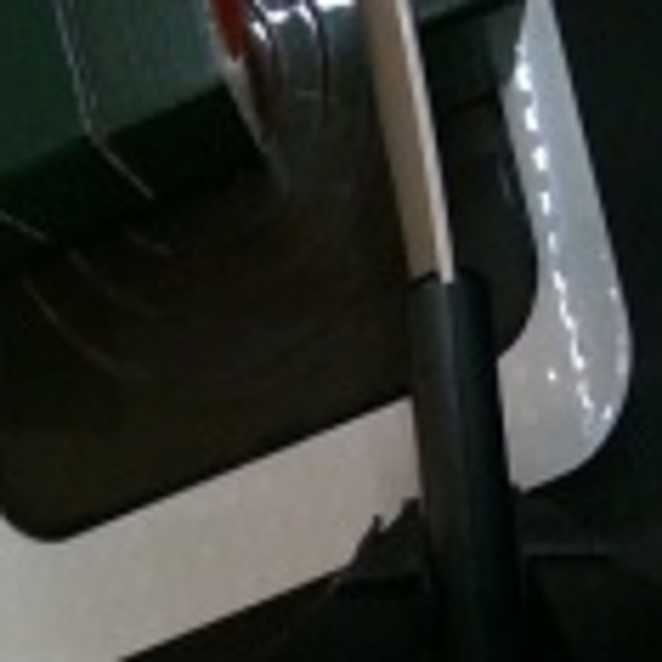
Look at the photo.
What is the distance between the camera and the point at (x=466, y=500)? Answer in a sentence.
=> The camera is separated from the point at (x=466, y=500) by 10.7 cm.
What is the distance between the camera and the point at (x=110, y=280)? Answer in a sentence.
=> The camera is separated from the point at (x=110, y=280) by 17.3 cm.
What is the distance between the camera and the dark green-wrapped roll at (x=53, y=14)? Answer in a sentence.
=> The camera is separated from the dark green-wrapped roll at (x=53, y=14) by 13.5 cm.
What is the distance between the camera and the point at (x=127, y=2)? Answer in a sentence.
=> The camera is separated from the point at (x=127, y=2) by 13.4 cm.
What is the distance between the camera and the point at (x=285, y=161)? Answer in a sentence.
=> The camera is separated from the point at (x=285, y=161) by 17.1 cm.
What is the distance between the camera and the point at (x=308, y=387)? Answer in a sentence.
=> The camera is separated from the point at (x=308, y=387) by 16.6 cm.
